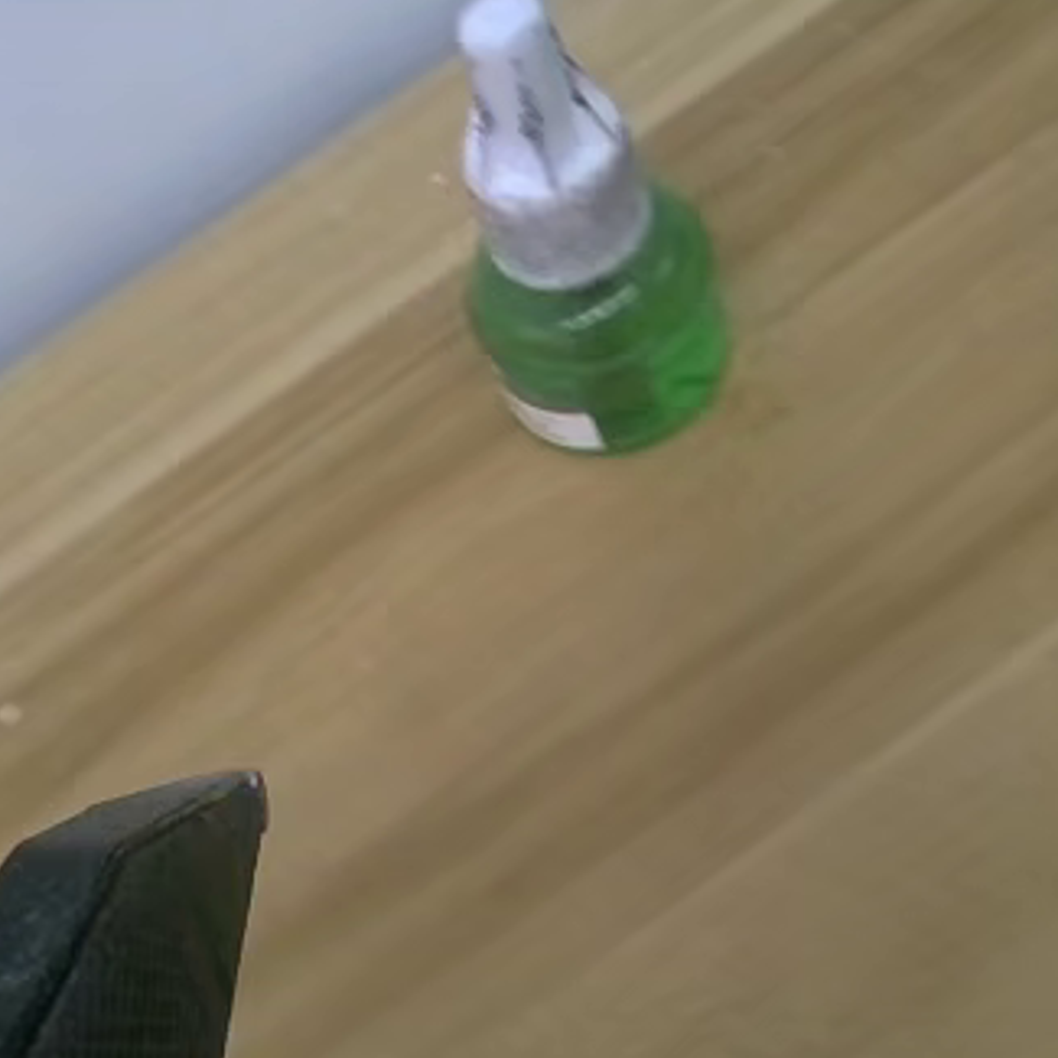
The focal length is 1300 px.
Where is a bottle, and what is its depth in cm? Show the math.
Location: (590, 294)
Edges: (484, 234), (679, 198)
Size in pixels = sqrt((679 - 484)**2 + (234 - 198)**2) = 198 px
Real size ~ 3.4 cm
Distance from the camera = focal length * real size / size in pixels = 1300 * 3.4 / 198 = 22.3 cm
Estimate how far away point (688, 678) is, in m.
0.227
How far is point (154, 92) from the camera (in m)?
0.279
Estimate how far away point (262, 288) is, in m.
0.297
